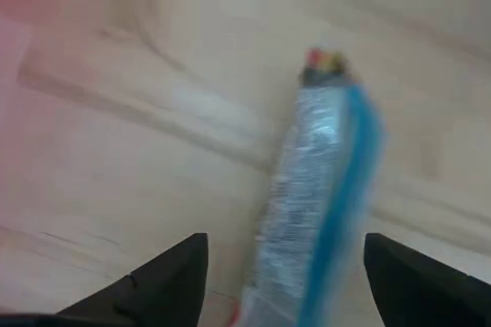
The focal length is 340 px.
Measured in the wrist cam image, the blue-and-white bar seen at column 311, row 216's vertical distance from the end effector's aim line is 0.012 m up.
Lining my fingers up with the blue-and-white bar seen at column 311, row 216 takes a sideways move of 0.007 m right.
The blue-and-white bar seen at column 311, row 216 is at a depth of 0.102 m.
